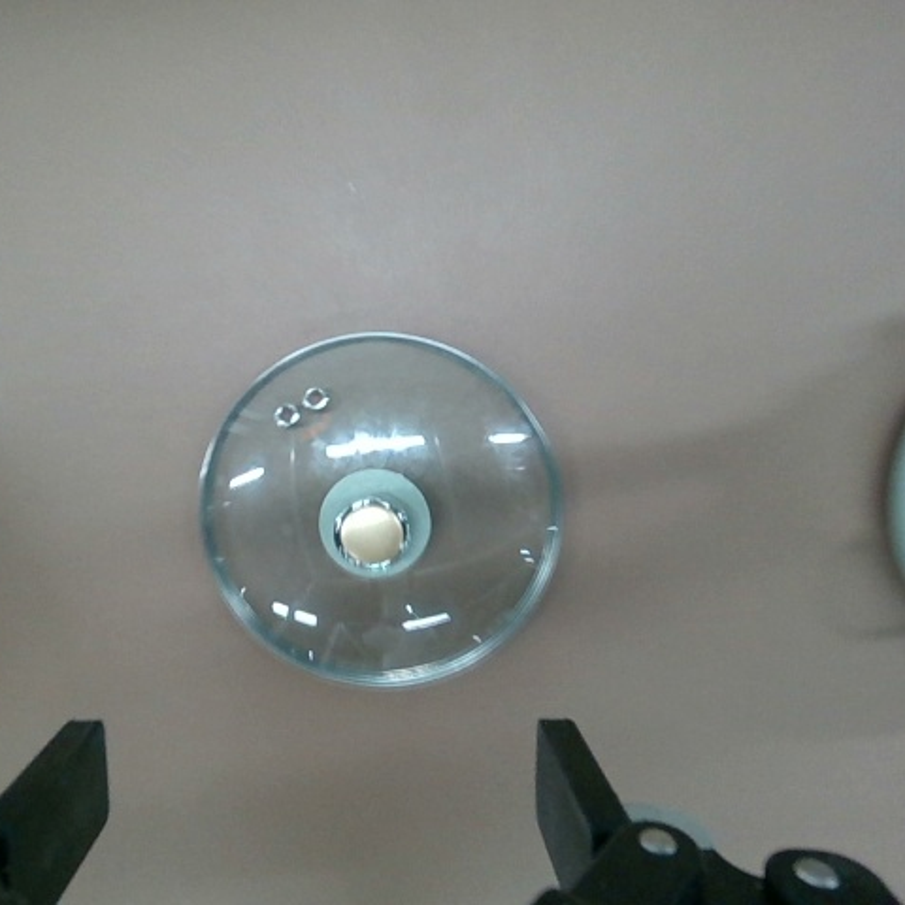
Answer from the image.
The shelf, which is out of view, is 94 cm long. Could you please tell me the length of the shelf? 94 cm
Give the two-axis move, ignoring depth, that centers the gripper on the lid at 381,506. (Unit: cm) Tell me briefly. Go 1.7 cm right and 0.9 cm up.
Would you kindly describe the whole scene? A clear, round glass lid with a pale knob rests on a plain greyish-beige surface, with bright reflections on the glass. Two dark gripper fingers reach in from the bottom of the view. Part of a pale green object shows at the right edge, and soft shadows fall across the surface.
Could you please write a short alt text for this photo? A round glass lid with a central knob lies on a plain surface in front of a dark gripper.
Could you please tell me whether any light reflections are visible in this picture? Yes, there are several.
